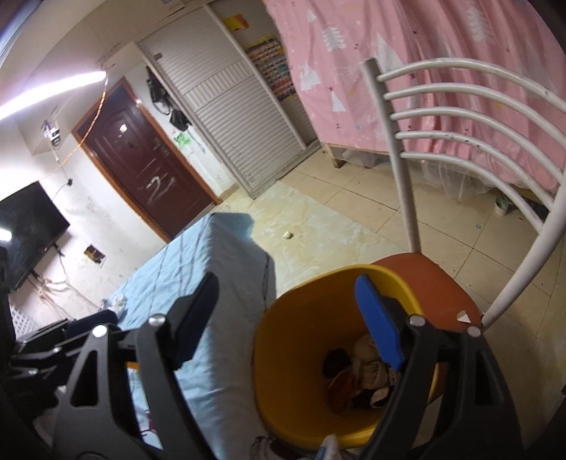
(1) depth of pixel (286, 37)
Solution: about 1.12m
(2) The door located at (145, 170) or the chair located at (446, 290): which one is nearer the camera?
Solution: the chair
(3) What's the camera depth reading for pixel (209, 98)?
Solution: about 1.61m
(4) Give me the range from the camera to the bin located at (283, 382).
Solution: about 0.26m
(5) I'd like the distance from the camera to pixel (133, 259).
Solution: about 2.02m
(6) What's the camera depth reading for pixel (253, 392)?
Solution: about 0.19m
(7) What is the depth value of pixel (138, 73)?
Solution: about 1.57m
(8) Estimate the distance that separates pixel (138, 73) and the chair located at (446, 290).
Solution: about 2.98m
